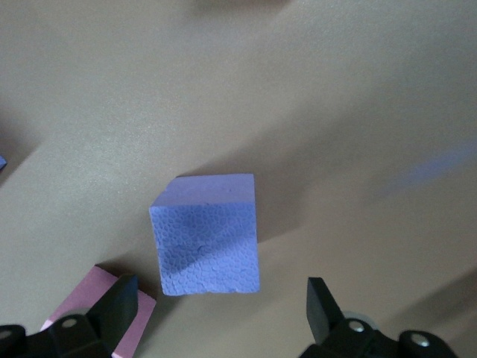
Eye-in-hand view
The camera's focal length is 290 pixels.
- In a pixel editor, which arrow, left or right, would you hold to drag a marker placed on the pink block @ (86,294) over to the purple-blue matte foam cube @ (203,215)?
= right
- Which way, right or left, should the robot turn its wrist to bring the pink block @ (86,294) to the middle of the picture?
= left
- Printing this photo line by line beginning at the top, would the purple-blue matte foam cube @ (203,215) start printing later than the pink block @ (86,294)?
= no
